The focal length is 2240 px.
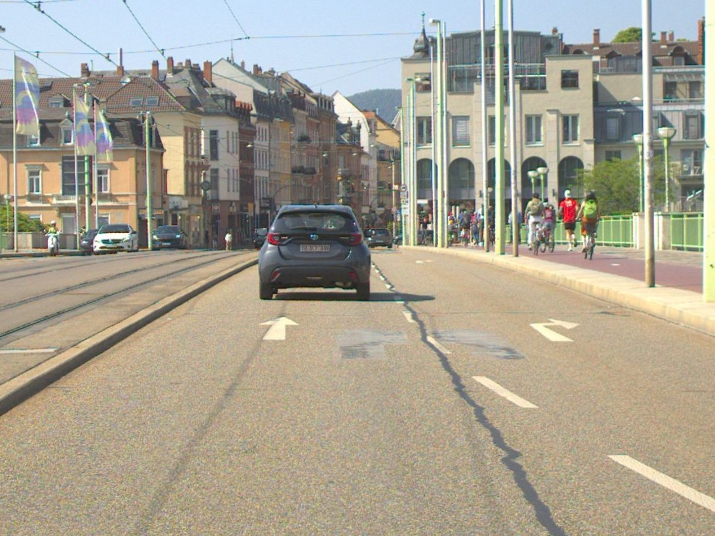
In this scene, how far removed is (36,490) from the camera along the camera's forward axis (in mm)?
11735

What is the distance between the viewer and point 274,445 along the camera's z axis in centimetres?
1400

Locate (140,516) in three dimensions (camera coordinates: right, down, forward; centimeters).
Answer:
(-105, 119, 1083)

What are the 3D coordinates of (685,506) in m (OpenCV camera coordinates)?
(1.64, 1.19, 11.30)

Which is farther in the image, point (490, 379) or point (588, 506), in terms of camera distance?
point (490, 379)

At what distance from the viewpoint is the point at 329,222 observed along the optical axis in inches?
1341

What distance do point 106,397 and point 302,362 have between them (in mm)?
4115

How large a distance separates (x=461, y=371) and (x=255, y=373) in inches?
75.2

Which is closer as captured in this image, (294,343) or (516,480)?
(516,480)

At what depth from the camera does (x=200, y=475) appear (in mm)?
12312

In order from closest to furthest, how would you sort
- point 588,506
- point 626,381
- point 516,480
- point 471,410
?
point 588,506
point 516,480
point 471,410
point 626,381

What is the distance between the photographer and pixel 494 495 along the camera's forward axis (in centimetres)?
1177

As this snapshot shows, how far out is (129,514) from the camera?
10.9 metres

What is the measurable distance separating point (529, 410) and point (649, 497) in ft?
15.8

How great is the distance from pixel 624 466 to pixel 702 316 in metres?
14.6

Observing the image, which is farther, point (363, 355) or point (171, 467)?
point (363, 355)

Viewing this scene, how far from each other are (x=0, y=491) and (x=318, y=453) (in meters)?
2.45

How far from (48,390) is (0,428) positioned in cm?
233

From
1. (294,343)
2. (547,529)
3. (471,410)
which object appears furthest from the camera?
(294,343)

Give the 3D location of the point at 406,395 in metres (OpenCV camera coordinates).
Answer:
(0.39, 0.99, 17.59)

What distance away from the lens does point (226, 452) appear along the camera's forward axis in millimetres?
13490

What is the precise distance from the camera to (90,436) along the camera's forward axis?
14352 millimetres

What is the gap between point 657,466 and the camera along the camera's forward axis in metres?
13.0
